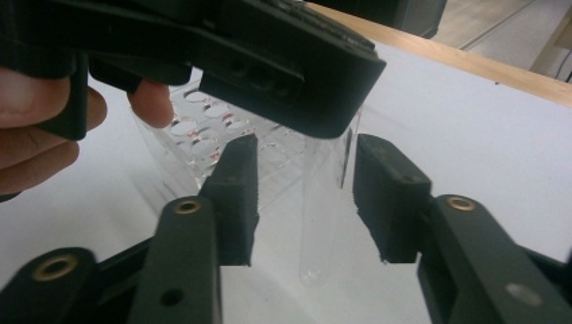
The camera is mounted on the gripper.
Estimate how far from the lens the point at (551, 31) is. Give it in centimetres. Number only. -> 201.8
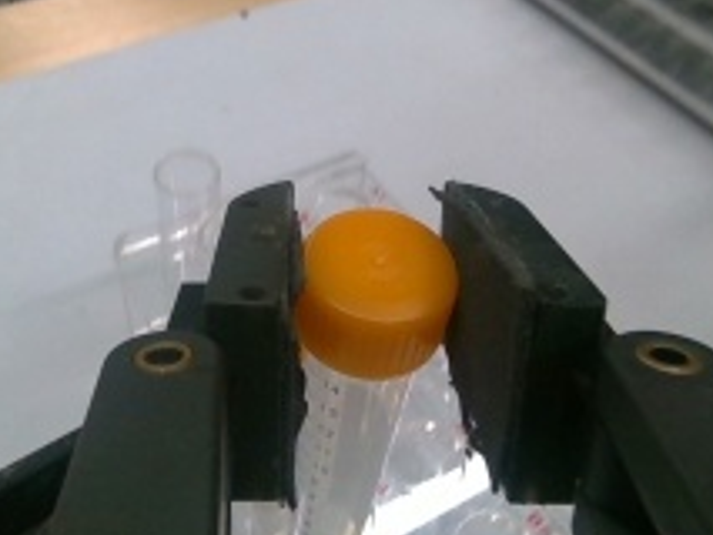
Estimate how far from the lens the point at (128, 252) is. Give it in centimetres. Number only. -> 27.0
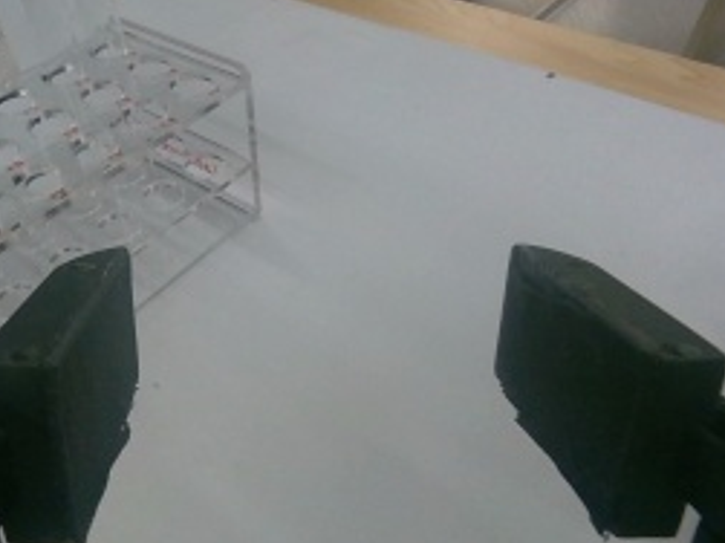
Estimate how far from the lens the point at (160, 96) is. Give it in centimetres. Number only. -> 22.8
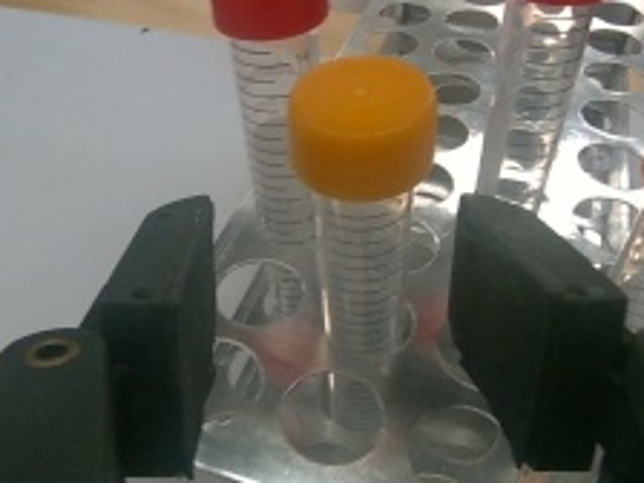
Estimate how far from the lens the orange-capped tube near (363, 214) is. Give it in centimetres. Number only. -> 8.6
